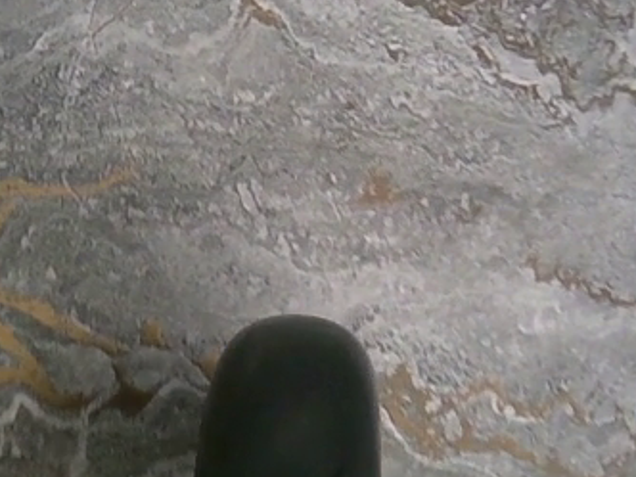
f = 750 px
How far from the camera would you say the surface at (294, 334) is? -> ~84 millimeters
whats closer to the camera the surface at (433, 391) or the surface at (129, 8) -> The surface at (129, 8)
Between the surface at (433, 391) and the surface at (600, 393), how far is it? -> ~55 millimeters
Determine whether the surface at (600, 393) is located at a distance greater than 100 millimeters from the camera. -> Yes
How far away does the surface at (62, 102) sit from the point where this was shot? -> ~111 millimeters
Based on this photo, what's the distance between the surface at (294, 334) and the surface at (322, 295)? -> ~51 millimeters
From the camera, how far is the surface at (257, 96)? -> ~132 millimeters
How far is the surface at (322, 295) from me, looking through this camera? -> ~135 millimeters
